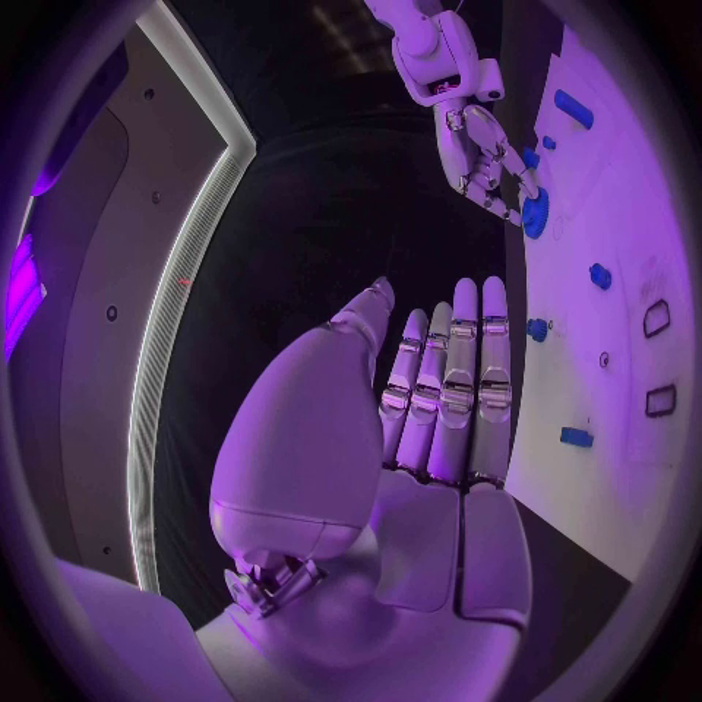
- distance camera to pixel (527,291) (cm): 21
- pixel (417,246) depth from viewpoint (cm): 59
- depth at pixel (278,252) (cm): 76
- measured distance pixel (417,246) to pixel (209,439) (cm): 97
- Distance (pixel (278,252), pixel (525,404)) (cm): 86
- farther item, pixel (525,404) vs pixel (209,439): pixel (209,439)
- pixel (227,404) observed depth (cm): 67
- depth of pixel (196,334) (cm): 83
